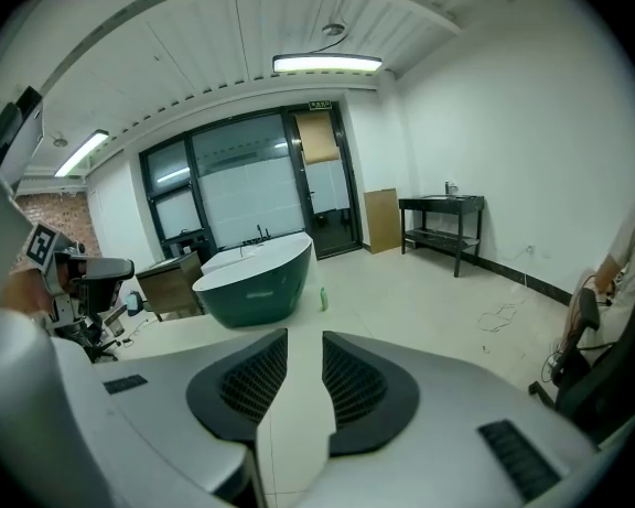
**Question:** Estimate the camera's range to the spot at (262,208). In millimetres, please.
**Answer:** About 2406 millimetres.

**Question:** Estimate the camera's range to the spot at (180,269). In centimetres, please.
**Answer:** The spot at (180,269) sits about 148.9 centimetres away.

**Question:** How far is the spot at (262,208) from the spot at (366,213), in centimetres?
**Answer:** I get 159.1 centimetres.

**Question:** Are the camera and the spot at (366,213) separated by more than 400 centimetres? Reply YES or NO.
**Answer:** NO

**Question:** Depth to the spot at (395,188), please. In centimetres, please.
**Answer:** The spot at (395,188) sits about 241.3 centimetres away.

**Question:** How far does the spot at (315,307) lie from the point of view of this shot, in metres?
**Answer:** It's 1.600 metres away.

